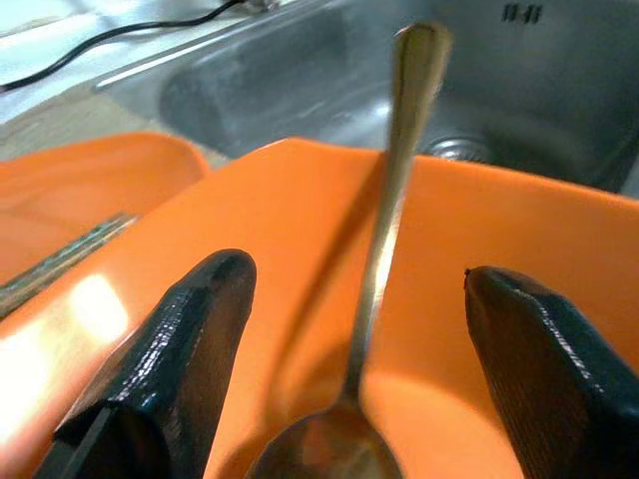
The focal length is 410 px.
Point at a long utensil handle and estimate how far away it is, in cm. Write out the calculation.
Location: (413, 92)
Edges: (347, 399), (427, 24)
Size in pixels = sqrt((427 - 347)^2 + (399 - 24)^2) = 383 px
True size: about 11.7 cm
Distance from the camera = focal length * true size / size in pixels = 410 * 11.7 / 383 = 12.5 cm
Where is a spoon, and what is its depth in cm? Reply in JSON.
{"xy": [333, 443], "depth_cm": 11.5}
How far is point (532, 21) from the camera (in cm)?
49.3
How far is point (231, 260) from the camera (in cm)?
9.1
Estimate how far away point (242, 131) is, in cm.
44.5
